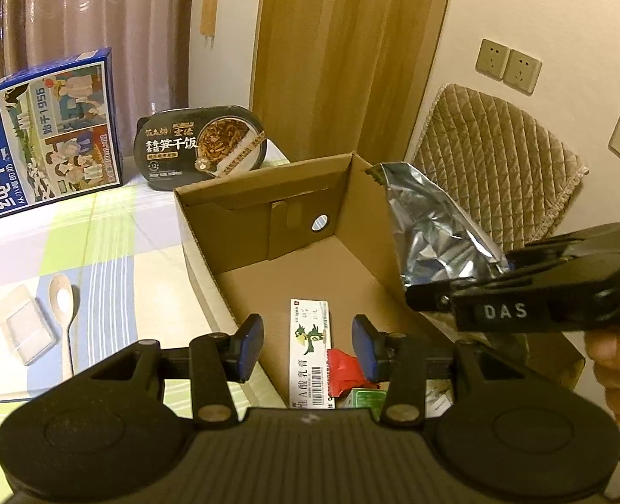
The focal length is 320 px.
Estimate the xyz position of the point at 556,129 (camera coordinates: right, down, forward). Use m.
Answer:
(0.526, -0.257, 0.497)

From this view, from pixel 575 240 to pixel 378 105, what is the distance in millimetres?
705

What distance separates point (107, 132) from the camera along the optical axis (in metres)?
0.394

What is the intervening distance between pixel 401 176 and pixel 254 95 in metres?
0.507

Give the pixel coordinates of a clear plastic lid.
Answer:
(25, 324)

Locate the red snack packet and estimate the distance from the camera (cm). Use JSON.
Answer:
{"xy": [347, 367], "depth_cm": 26.8}

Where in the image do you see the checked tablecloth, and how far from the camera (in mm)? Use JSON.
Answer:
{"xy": [113, 236], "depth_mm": 386}

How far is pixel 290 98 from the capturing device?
24.65 inches

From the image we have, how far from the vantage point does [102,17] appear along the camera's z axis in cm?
78.8

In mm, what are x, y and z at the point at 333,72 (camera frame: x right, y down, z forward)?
(52, -393, 629)

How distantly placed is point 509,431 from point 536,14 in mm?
805

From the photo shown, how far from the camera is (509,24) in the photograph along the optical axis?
0.489 m

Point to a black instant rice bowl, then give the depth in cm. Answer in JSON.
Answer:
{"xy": [203, 146], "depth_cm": 45.5}

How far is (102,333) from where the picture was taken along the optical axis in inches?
11.24

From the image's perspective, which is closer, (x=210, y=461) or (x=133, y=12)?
(x=210, y=461)

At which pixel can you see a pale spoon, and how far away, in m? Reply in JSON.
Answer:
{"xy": [63, 309], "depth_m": 0.284}

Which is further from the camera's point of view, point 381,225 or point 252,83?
point 252,83

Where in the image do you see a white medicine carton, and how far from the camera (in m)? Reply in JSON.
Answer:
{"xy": [310, 352], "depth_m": 0.283}

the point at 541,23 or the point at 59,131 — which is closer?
the point at 59,131

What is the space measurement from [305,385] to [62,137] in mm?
475

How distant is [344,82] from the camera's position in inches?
25.92

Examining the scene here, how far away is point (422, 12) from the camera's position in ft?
1.963

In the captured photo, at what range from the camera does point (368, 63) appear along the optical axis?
64.8cm
